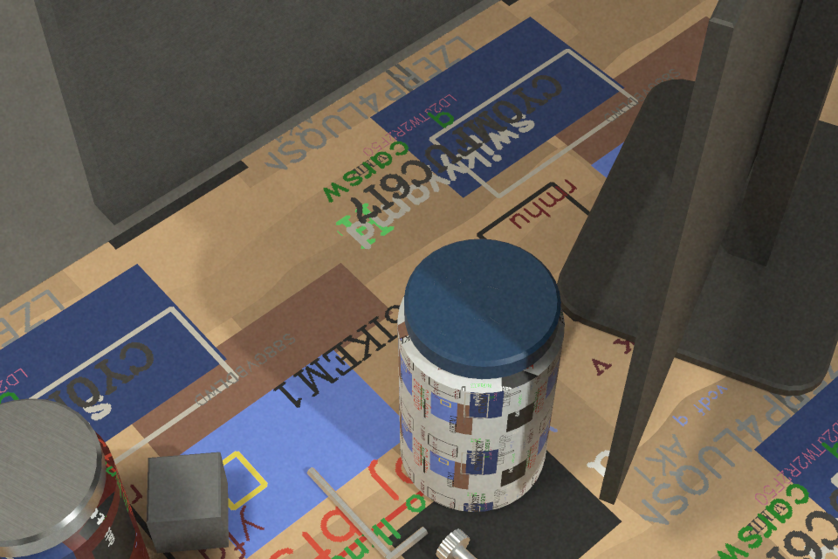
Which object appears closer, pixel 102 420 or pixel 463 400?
pixel 463 400

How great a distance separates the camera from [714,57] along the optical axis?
0.43m

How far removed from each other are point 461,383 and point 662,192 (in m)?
0.29

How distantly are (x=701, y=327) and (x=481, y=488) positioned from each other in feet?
0.60

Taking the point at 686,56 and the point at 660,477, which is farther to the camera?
the point at 686,56

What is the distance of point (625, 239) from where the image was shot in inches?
34.01

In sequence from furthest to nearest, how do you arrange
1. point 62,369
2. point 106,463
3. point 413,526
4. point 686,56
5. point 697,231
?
point 686,56
point 62,369
point 413,526
point 106,463
point 697,231

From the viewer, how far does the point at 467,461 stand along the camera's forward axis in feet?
2.33

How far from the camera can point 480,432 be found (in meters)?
0.69

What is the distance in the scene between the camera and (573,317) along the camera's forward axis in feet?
2.74

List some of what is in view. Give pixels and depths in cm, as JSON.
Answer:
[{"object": "cube", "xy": [188, 502], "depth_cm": 72.2}, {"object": "jar", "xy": [477, 372], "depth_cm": 64.7}]

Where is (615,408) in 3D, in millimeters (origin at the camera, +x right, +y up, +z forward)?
(115, -76, 802)

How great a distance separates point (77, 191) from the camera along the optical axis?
197.7cm

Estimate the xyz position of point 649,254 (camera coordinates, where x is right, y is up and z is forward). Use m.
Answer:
(0.145, 0.016, 0.857)

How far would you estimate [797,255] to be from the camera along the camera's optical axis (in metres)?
0.86

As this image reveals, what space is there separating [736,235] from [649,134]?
0.362ft

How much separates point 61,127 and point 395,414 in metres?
1.39

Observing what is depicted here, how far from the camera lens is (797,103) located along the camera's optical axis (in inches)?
29.18
